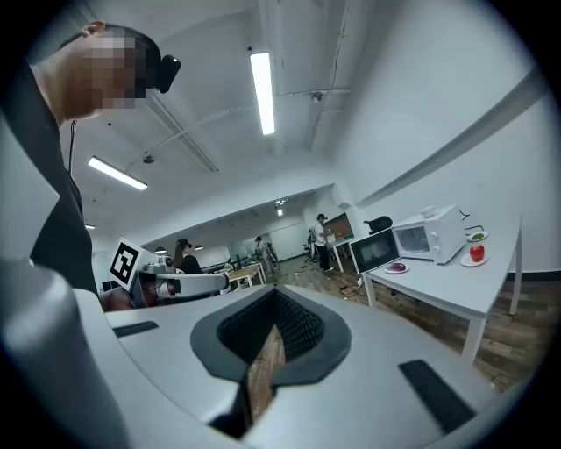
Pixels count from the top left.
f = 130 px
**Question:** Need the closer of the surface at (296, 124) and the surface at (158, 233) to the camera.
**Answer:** surface at (296, 124)

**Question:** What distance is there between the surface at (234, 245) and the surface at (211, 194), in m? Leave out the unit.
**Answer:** 2.63

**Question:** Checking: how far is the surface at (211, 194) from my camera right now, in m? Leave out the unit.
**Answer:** 3.03

